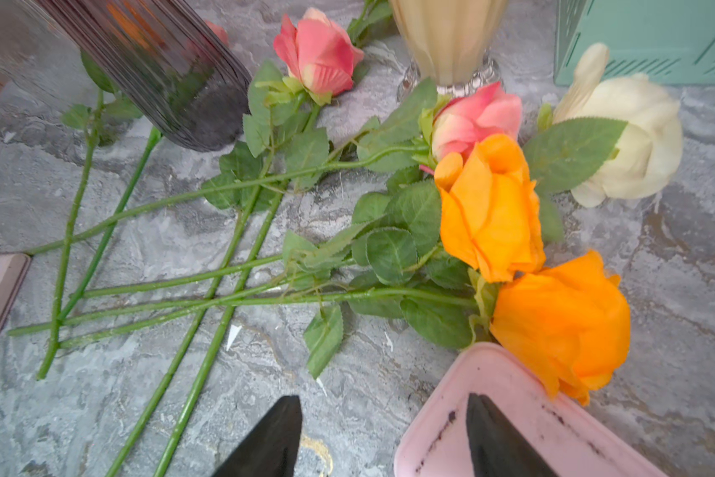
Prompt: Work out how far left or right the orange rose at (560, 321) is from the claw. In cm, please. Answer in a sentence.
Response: The lateral move that lines the hand up with the orange rose at (560, 321) is 7.9 centimeters to the right.

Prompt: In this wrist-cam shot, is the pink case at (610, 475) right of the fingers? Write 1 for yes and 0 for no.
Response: 1

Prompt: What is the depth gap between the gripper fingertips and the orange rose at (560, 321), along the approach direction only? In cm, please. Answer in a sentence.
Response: Along the tool axis, the orange rose at (560, 321) sits beyond the tool tip by 4.0 centimeters.

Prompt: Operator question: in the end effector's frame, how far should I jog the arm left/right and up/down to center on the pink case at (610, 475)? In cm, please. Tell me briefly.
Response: Go 10.3 centimeters to the right and 5.7 centimeters down.

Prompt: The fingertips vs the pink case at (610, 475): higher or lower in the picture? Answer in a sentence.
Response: In the picture, the fingertips appear higher than the pink case at (610, 475).

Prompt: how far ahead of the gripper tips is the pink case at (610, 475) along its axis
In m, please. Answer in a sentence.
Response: To be level with the pink case at (610, 475), the gripper must still advance 0.011 meters.

